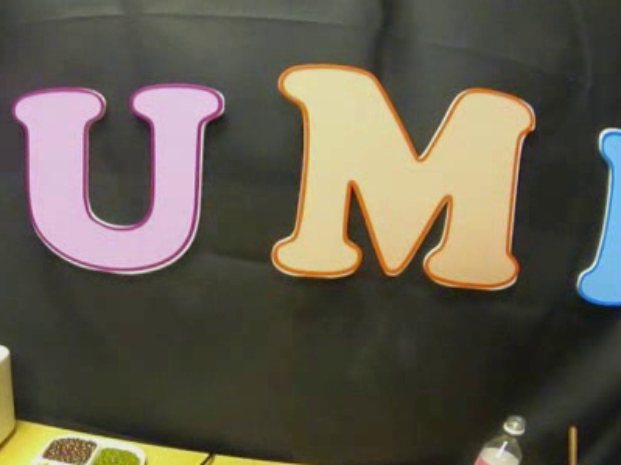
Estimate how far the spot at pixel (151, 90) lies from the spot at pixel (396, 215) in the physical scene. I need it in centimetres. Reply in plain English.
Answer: Measured point to point, the spot at pixel (396, 215) and the spot at pixel (151, 90) are 35 cm apart.
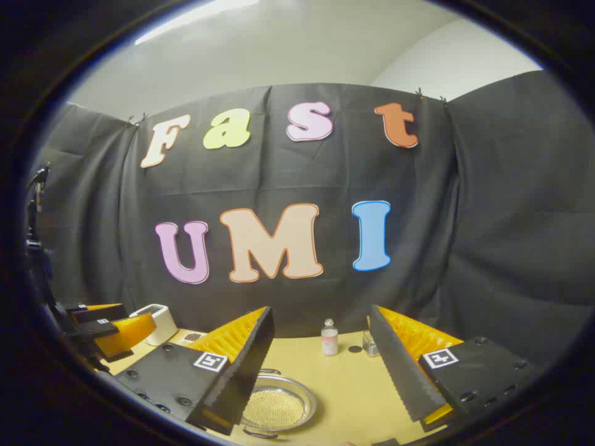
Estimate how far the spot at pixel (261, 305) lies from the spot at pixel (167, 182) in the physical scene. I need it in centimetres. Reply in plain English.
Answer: Measured point to point, the spot at pixel (167, 182) and the spot at pixel (261, 305) are 70 cm apart.
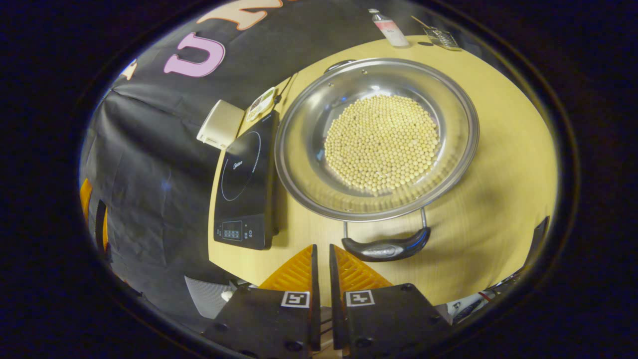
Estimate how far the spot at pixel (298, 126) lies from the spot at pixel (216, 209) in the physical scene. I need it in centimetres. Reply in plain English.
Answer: Measured point to point, the spot at pixel (216, 209) and the spot at pixel (298, 126) are 40 cm apart.
